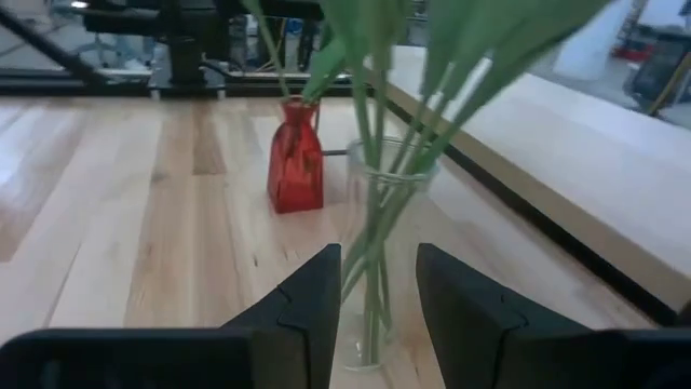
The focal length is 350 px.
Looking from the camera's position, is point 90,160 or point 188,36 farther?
point 188,36

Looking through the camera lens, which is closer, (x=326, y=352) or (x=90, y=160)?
(x=326, y=352)

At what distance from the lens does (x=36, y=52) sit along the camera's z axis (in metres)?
0.52

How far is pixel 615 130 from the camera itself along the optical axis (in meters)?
0.24

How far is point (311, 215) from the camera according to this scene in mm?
366

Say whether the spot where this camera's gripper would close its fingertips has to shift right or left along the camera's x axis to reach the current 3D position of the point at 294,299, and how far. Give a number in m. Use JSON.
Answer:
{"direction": "left", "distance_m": 0.021}

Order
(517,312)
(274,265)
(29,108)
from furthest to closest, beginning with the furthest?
(29,108)
(274,265)
(517,312)

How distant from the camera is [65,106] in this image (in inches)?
20.74

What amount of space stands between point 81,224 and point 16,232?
0.148 feet

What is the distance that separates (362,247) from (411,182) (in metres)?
0.06

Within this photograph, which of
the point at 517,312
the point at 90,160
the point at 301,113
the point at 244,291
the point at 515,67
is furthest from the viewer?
the point at 90,160

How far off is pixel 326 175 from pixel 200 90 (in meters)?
0.33

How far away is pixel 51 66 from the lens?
56.5cm

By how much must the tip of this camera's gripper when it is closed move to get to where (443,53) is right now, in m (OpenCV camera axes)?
(0.029, -0.076, 0.032)

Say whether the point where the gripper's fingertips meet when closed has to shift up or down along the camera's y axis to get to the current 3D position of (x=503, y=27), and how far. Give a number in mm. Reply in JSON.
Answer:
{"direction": "up", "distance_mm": 80}

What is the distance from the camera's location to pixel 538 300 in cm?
30.0

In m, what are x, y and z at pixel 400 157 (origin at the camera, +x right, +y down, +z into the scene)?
(0.025, -0.018, 0.161)

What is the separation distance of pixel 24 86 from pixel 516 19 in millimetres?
699

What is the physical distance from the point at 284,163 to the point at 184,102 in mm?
351

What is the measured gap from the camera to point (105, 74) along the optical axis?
57.6 centimetres

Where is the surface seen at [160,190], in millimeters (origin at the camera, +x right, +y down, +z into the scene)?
(-198, -6, 372)

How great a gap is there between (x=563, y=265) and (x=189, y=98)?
1.991 ft

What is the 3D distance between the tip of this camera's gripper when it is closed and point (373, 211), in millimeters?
72

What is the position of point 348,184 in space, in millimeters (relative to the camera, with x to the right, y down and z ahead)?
(2, -15, 429)

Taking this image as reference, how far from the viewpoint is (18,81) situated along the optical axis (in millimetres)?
539

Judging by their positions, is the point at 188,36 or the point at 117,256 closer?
the point at 117,256

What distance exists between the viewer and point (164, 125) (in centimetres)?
50.9
